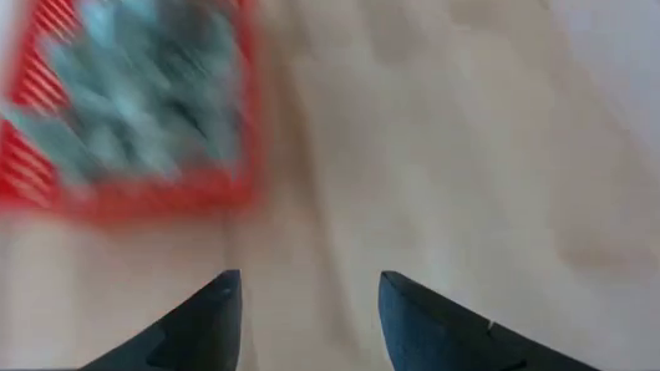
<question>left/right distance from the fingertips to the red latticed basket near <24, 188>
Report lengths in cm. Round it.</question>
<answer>12cm left.</answer>
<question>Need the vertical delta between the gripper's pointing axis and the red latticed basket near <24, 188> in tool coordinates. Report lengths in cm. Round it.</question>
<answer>1cm up.</answer>
